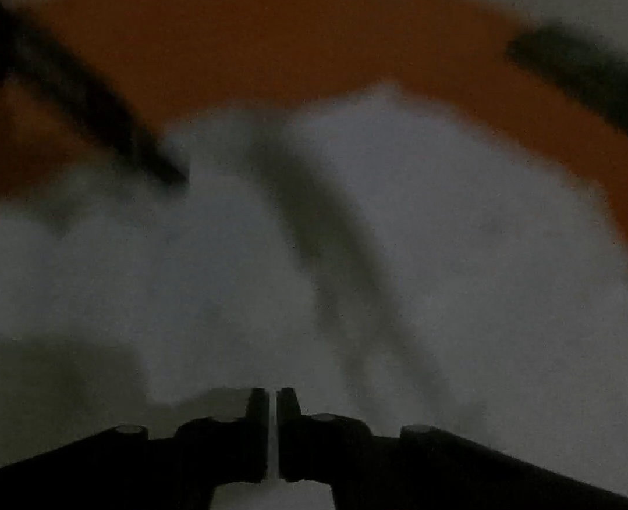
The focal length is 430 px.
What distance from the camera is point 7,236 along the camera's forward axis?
0.233m

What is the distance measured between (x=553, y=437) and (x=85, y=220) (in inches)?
11.93

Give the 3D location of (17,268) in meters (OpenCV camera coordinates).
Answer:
(-0.178, 0.004, 0.219)

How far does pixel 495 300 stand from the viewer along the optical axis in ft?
0.822

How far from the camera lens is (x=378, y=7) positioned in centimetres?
67.1

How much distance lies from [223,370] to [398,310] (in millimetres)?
99

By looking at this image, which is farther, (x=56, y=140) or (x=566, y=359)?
(x=56, y=140)

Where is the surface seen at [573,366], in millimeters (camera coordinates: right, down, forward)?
(159, 62, 224)

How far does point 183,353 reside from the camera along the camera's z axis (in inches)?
7.97

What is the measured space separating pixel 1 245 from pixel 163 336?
0.136 meters

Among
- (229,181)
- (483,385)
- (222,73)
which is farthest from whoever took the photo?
(222,73)

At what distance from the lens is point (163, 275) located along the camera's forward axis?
0.232 metres

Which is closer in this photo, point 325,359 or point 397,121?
point 325,359

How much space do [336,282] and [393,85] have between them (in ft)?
0.928

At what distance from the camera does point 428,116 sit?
1.283 ft

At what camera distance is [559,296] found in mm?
264

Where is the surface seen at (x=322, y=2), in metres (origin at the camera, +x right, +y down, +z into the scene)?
(0.023, -0.426, 0.645)

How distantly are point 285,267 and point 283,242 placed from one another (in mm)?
20

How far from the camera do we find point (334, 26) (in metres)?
0.559

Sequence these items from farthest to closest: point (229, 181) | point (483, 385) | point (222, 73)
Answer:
point (222, 73), point (229, 181), point (483, 385)

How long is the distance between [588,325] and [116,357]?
0.288 m

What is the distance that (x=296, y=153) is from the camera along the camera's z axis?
31.9 cm

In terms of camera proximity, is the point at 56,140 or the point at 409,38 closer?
the point at 56,140
